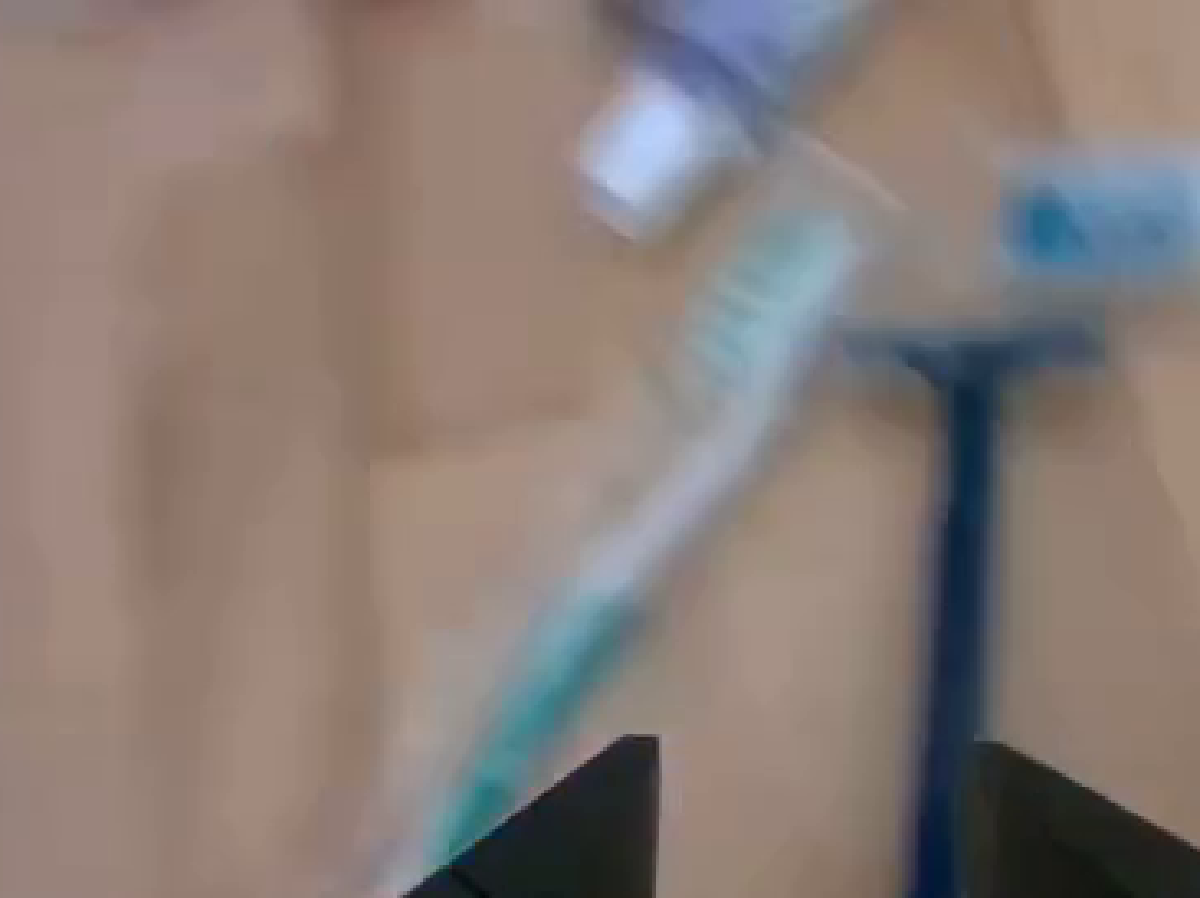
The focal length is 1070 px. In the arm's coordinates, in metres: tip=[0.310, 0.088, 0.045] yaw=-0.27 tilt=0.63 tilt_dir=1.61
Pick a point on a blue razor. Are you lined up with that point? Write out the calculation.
Blue razor: at (952, 670)
Spot straight below the gripper: (878, 803)
Offset right in the image ≈ 0.012 m
Offset up in the image ≈ 0.020 m
Image right, in the arm's axes = (cos(yaw), sin(yaw)) = (cos(-0.27), sin(-0.27)) = (0.964, -0.267)
Image up, in the arm's axes = (-sin(yaw), cos(yaw)) = (0.267, 0.964)
Move = offset right · image right + offset up · image up = 0.012 · (0.964, -0.267) + 0.020 · (0.267, 0.964) = (0.017, 0.016) m
Goal = tip + move = (0.310, 0.088) + (0.017, 0.016) = (0.327, 0.104) m
Distance to move = √(0.017² + 0.016²) = 0.023 m
Lined up (within 0.02 m)? 0.023 ≥ 0.02, so no
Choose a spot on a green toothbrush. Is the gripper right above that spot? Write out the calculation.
Green toothbrush: at (634, 539)
Spot straight below the gripper: (878, 803)
Offset right in the image ≈ -0.039 m
Offset up in the image ≈ 0.045 m
Image right, in the arm's axes = (cos(yaw), sin(yaw)) = (cos(-0.27), sin(-0.27)) = (0.964, -0.267)
Image up, in the arm's axes = (-sin(yaw), cos(yaw)) = (0.267, 0.964)
Move = offset right · image right + offset up · image up = -0.039 · (0.964, -0.267) + 0.045 · (0.267, 0.964) = (-0.026, 0.054) m
Goal = tip + move = (0.310, 0.088) + (-0.026, 0.054) = (0.284, 0.142) m
Distance to move = √((-0.026)² + 0.054²) = 0.060 m
Lined up (within 0.02 m)? 0.060 ≥ 0.02, so no
